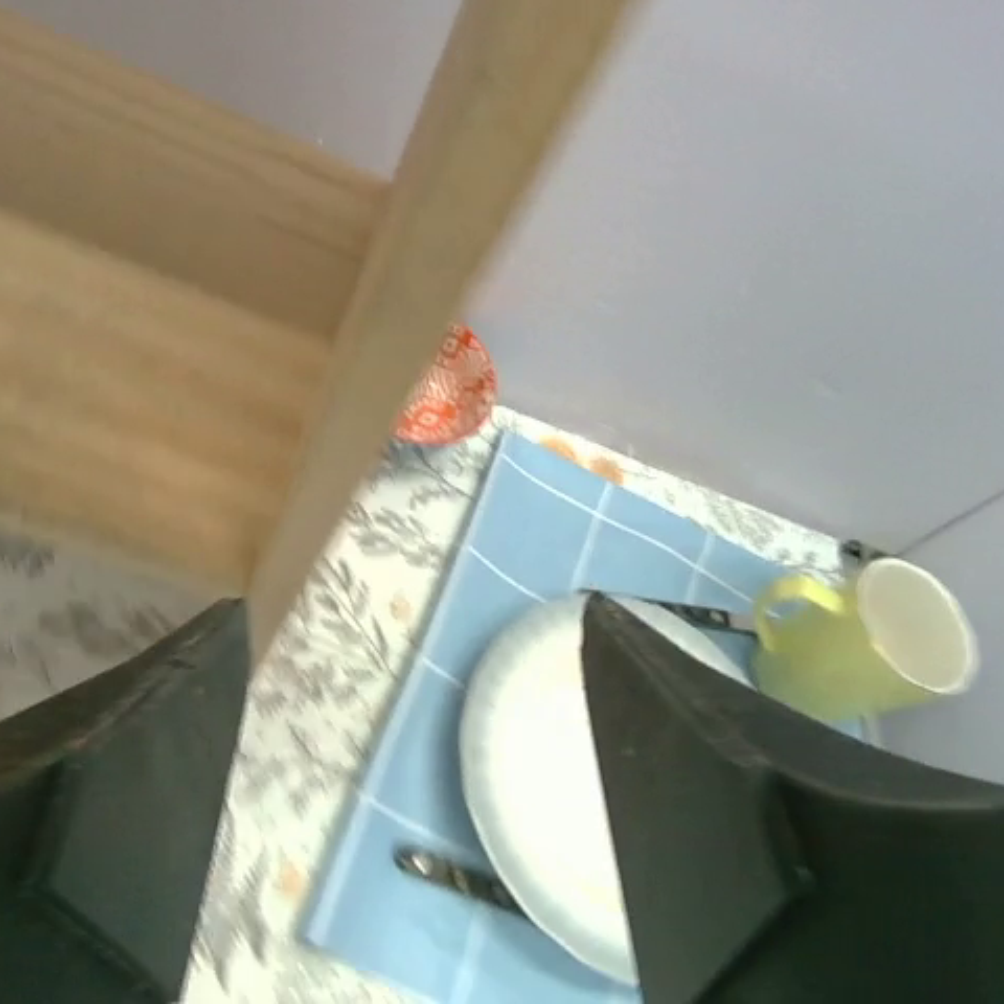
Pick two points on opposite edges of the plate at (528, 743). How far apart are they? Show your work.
Physical span ≈ 16.0 cm
Edge pixels: (514, 624), (557, 939)
Span in the image = √((557 - 514)² + (939 - 624)²) = 318 px
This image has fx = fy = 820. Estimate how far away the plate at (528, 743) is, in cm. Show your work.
Depth = focal length · physical span / span in the image = 820 · 16.0 / 318 = 41.3 cm
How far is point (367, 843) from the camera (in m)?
0.411
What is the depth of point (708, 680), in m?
0.102
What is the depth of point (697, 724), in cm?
8.9
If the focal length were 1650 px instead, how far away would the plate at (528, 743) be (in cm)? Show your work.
Depth = focal length · physical span / span in the image = 1650 · 16.0 / 318 = 83.0 cm
